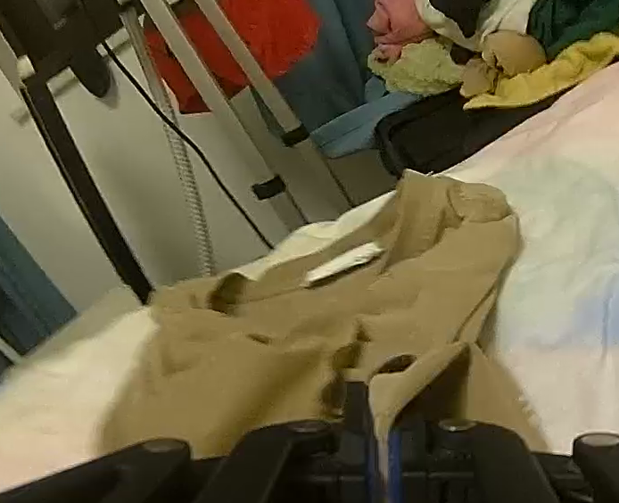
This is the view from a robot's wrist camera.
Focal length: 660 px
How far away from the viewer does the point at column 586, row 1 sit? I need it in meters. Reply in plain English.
The point at column 586, row 1 lies at roughly 0.925 m from the camera.
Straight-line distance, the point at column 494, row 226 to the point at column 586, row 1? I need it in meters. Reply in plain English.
The direct distance between the point at column 494, row 226 and the point at column 586, row 1 works out to 0.746 m.
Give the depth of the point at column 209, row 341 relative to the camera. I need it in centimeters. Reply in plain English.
The distance between the lens and the point at column 209, row 341 is 39.4 cm.
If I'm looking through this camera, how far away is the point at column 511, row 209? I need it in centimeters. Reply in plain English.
The depth of the point at column 511, row 209 is 39.0 cm.
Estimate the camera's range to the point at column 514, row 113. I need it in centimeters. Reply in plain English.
Measured from the camera, the point at column 514, row 113 is 96.2 cm away.
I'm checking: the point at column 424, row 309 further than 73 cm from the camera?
No
